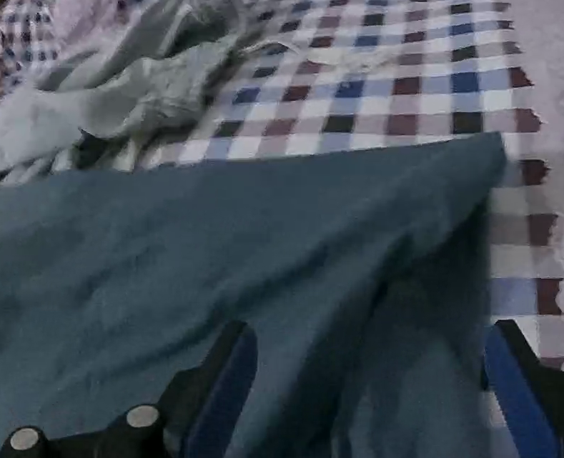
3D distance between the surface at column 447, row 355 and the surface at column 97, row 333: 0.20 meters.
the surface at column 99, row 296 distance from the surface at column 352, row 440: 0.18 meters.
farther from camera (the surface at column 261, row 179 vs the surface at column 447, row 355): The surface at column 261, row 179.
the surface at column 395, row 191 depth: 0.23 meters.
